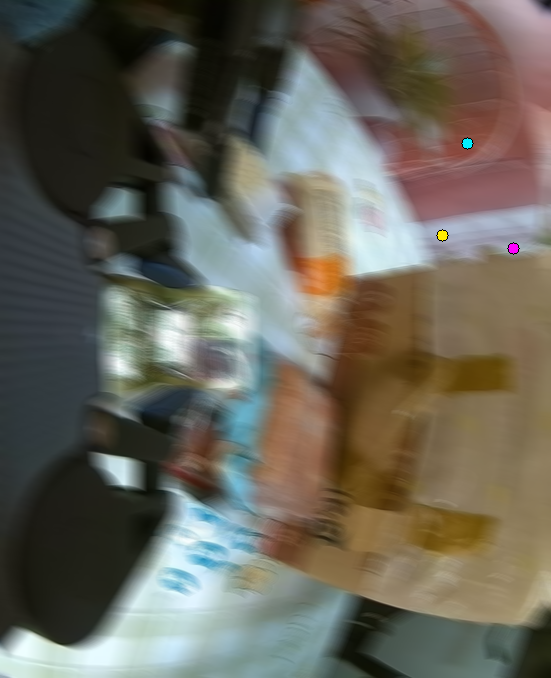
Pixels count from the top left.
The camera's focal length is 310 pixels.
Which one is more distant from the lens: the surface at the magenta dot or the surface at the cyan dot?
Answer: the surface at the magenta dot
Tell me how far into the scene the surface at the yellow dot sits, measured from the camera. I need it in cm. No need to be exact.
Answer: 62 cm
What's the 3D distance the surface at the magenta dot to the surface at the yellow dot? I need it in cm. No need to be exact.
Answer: 18 cm
